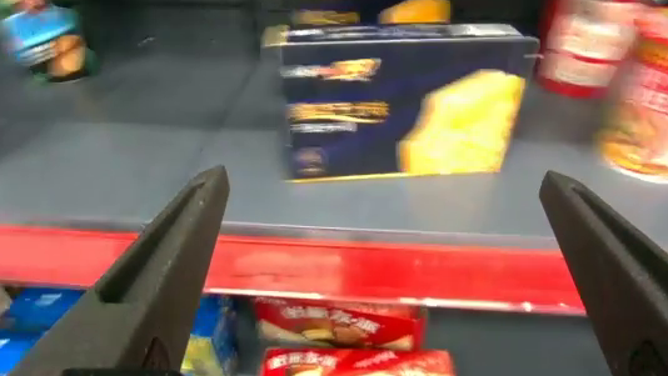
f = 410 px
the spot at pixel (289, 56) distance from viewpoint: 248 millimetres
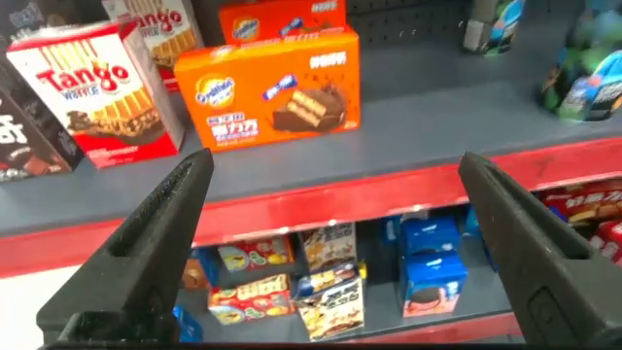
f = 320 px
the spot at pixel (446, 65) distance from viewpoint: 448 millimetres
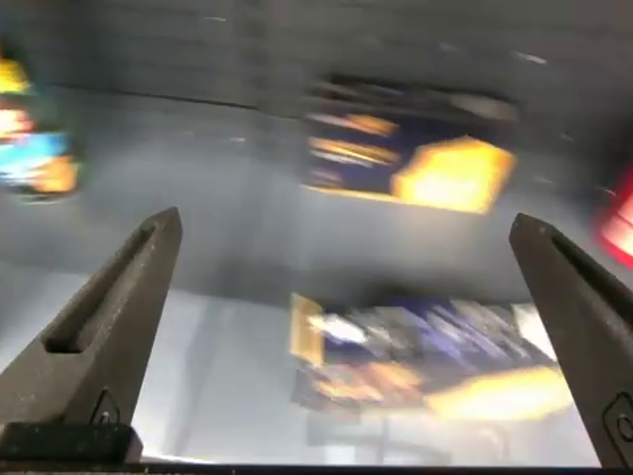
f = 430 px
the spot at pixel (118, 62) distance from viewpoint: 375 millimetres
